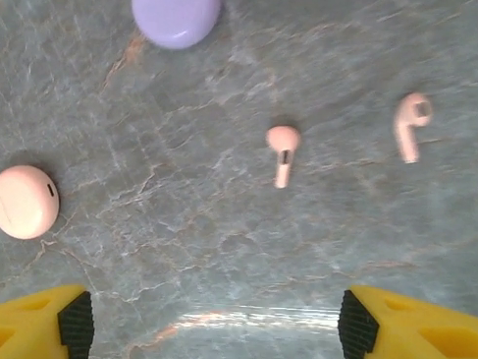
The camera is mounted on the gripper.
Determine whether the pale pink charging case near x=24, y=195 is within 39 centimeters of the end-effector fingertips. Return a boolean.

true

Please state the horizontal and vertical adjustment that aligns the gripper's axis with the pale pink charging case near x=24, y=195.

In the tool frame, pointing the fingers straight at the pale pink charging case near x=24, y=195 calls for a shift of 4.9 inches to the left and 2.2 inches down.

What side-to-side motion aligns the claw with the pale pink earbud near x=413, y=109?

The lateral move that lines the hand up with the pale pink earbud near x=413, y=109 is 3.5 inches to the right.

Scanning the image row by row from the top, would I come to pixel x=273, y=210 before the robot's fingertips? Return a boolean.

True.

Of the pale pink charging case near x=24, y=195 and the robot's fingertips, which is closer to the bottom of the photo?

The robot's fingertips are closer to the bottom edge than the pale pink charging case near x=24, y=195.

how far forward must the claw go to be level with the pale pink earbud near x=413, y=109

The approach-axis offset between the TCP and the pale pink earbud near x=413, y=109 is 3.8 inches.

